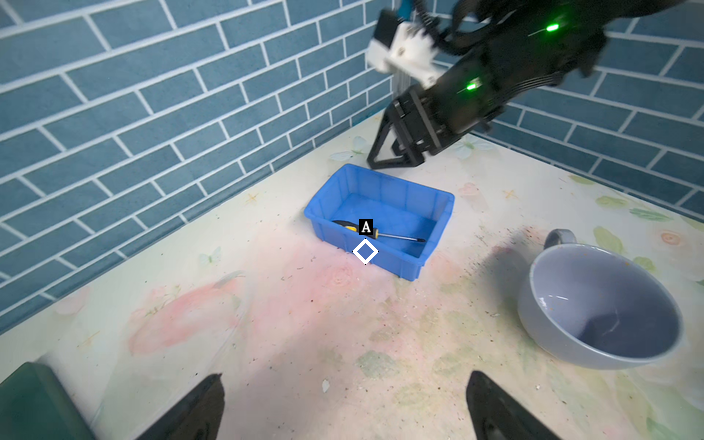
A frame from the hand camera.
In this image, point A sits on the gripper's right.
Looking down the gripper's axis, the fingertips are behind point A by 25.6 centimeters.
